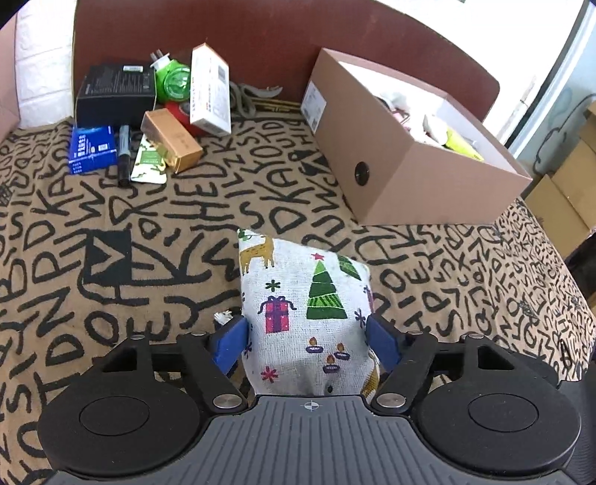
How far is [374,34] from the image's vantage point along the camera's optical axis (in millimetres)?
343

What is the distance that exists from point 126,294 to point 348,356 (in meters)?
0.156

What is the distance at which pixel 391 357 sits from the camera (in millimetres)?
100

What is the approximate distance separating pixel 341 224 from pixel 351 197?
0.144 ft

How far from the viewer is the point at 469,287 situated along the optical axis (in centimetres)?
29.9

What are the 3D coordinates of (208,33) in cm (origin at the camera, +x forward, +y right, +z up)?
(27.7, -14.0, 30.5)

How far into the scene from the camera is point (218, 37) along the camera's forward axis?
28.9cm

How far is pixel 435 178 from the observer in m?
0.260

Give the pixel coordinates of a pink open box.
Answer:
(406, 149)

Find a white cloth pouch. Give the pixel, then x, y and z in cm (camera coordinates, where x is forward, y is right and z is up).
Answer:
[298,310], at (14.2, -0.6, -2.9)

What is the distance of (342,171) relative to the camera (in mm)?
322

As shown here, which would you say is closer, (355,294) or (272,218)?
(355,294)

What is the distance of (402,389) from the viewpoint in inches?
2.53

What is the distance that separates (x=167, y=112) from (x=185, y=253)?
0.580 ft

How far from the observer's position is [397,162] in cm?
23.3

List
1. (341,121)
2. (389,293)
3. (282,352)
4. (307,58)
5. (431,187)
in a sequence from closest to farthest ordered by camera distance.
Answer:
1. (282,352)
2. (389,293)
3. (431,187)
4. (341,121)
5. (307,58)

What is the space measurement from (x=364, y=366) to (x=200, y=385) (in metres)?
0.091

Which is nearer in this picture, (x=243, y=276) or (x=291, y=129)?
(x=243, y=276)

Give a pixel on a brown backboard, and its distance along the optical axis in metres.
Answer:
[261, 41], 0.314 metres

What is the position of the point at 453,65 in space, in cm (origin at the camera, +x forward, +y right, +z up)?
(41.5, 29.2, 38.2)
